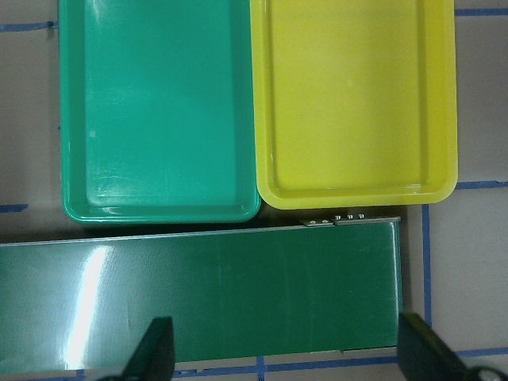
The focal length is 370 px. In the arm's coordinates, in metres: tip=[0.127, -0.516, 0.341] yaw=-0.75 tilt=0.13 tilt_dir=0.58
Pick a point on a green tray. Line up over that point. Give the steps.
Green tray: at (157, 119)
Spot straight below the gripper: (259, 247)
Error right in the picture ≈ -0.133 m
Error up in the picture ≈ 0.167 m
Picture right, in the arm's axes = (cos(yaw), sin(yaw)) = (cos(-0.75), sin(-0.75)) = (0.732, -0.682)
Picture up, in the arm's axes = (-sin(yaw), cos(yaw)) = (0.682, 0.732)
Move = error right × picture right + error up × picture up = -0.133 × (0.732, -0.682) + 0.167 × (0.682, 0.732) = (0.017, 0.213) m
Goal = tip + move = (0.127, -0.516) + (0.017, 0.213) = (0.144, -0.303) m
Length of the move = √(0.017² + 0.213²) = 0.214 m
Lined up already (within 0.02 m)? 0.214 ≥ 0.02, so no
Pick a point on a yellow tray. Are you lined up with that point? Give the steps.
Yellow tray: at (355, 102)
Spot straight below the gripper: (259, 247)
Error right in the picture ≈ 0.137 m
Error up in the picture ≈ 0.188 m
Picture right, in the arm's axes = (cos(yaw), sin(yaw)) = (cos(-0.75), sin(-0.75)) = (0.732, -0.682)
Picture up, in the arm's axes = (-sin(yaw), cos(yaw)) = (0.682, 0.732)
Move = error right × picture right + error up × picture up = 0.137 × (0.732, -0.682) + 0.188 × (0.682, 0.732) = (0.229, 0.044) m
Goal = tip + move = (0.127, -0.516) + (0.229, 0.044) = (0.356, -0.472) m
Length of the move = √(0.229² + 0.044²) = 0.233 m
Lined up (within 0.02 m)? 0.233 ≥ 0.02, so no
